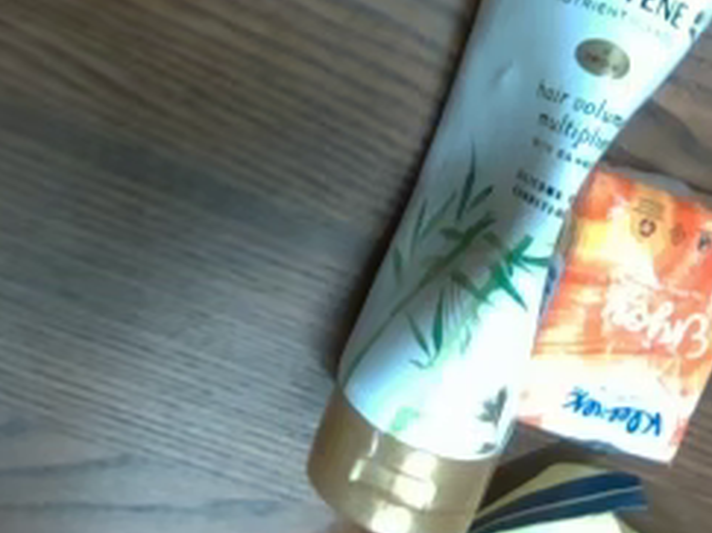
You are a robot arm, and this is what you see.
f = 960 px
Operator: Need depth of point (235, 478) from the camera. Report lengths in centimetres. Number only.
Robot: 30
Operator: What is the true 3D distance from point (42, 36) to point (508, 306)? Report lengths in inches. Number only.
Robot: 5
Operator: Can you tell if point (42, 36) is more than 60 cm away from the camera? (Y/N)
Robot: N.
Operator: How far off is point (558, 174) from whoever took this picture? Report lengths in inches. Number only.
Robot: 8
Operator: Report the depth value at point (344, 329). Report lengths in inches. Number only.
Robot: 11
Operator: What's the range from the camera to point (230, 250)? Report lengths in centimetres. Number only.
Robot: 27
